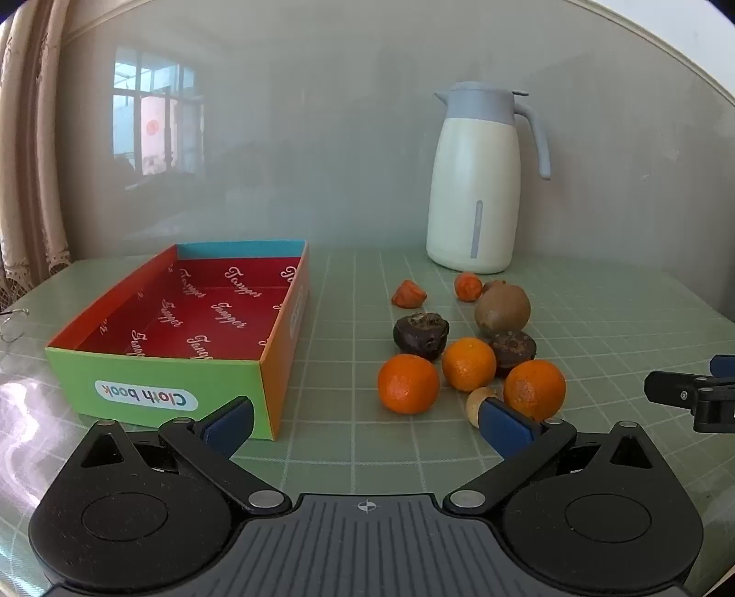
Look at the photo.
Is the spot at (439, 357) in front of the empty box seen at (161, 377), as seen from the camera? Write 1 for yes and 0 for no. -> 0
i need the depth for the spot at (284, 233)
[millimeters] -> 544 mm
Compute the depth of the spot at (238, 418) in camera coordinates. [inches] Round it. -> 4 in
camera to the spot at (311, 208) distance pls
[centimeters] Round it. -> 53 cm
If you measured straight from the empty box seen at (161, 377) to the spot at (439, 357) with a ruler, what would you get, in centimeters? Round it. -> 20 cm
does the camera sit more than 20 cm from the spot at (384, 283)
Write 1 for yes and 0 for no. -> 1
